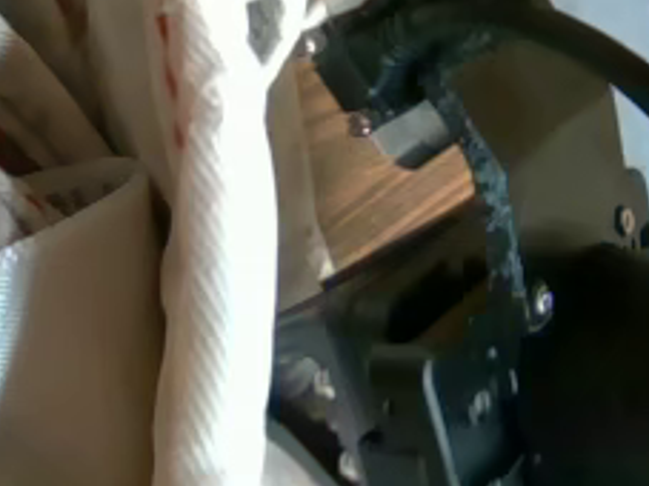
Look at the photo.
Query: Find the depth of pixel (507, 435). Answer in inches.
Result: 7.0 inches.
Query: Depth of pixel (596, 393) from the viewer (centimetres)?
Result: 17.0 centimetres.
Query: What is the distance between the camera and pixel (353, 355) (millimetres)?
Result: Estimated at 180 millimetres.
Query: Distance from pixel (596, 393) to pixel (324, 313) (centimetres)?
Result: ~5.2 centimetres
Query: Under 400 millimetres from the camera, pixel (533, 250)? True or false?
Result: True
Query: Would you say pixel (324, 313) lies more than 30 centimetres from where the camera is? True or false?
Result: False
